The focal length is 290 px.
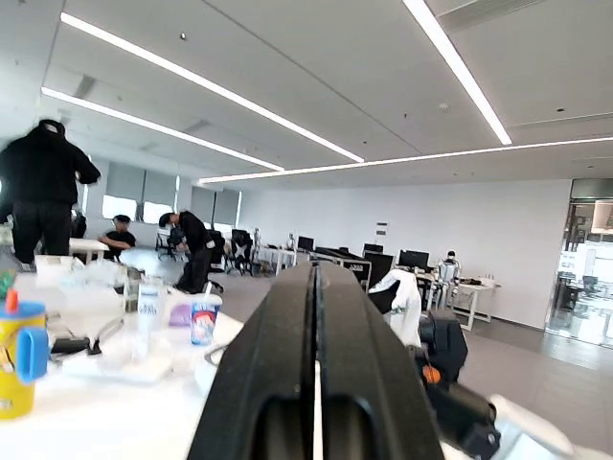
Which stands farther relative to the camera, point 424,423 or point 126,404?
point 126,404

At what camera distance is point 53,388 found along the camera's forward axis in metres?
0.628

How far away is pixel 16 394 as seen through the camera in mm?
497

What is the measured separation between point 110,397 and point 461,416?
2.293 feet

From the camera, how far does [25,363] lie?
0.486 metres

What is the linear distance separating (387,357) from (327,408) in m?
0.017

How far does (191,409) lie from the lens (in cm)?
62.1

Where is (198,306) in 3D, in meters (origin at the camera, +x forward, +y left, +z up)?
(0.925, 0.364, -0.176)

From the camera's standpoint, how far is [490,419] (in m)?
0.256

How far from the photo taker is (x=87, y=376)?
0.677 metres

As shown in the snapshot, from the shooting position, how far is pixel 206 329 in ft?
3.057

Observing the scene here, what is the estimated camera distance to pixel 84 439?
1.623 feet

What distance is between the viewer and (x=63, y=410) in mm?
561

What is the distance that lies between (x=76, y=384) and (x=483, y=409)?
810mm

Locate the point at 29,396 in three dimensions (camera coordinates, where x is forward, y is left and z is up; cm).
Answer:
(51.7, 51.5, -26.3)

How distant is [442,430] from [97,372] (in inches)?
29.44

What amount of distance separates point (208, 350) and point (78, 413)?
0.380m

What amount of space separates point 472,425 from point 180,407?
59.0 centimetres

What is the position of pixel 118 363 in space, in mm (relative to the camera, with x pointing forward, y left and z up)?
(688, 460, -266)
